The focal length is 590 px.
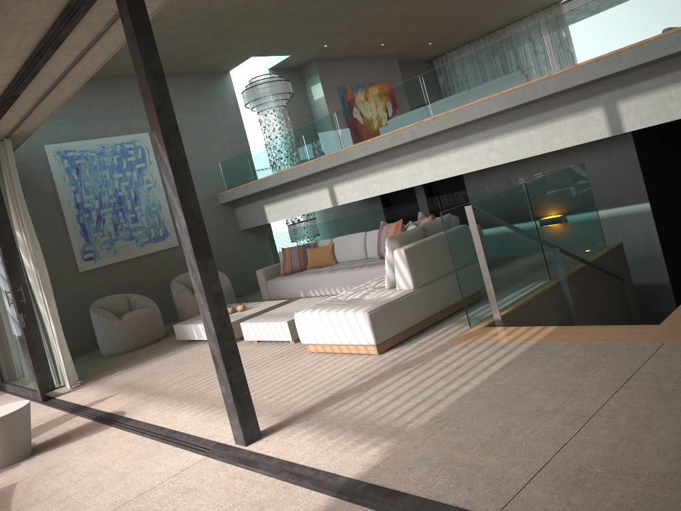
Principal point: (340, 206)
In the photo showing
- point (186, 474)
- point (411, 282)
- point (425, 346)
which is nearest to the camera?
point (186, 474)

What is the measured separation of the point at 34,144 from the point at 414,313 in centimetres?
697

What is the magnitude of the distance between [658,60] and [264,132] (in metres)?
7.56

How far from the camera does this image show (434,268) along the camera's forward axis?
17.3 ft

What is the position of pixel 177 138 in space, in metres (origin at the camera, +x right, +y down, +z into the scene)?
(-0.99, -0.41, 3.58)

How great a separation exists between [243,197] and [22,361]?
15.7 ft

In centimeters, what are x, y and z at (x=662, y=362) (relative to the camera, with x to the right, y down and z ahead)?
(173, 84, 316)

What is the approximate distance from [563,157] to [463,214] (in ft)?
12.2

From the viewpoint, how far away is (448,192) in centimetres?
975

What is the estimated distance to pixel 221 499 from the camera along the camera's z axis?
2.98 meters

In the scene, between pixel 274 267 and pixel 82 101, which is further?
pixel 82 101

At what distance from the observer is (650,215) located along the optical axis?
7.40 metres

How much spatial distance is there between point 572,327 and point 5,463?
171 inches

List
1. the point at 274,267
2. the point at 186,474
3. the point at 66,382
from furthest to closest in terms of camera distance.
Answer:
1. the point at 274,267
2. the point at 66,382
3. the point at 186,474

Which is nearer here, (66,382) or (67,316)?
(66,382)

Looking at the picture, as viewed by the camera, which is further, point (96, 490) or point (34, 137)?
point (34, 137)

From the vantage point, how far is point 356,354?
16.1 ft

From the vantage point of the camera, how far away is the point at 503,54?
6.49 meters

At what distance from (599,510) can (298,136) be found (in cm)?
770

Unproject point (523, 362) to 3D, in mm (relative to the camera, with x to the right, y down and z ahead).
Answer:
(1156, 988, 3721)

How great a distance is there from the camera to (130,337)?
26.5 ft

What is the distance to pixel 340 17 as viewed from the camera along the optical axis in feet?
33.1

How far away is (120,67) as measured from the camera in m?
9.63
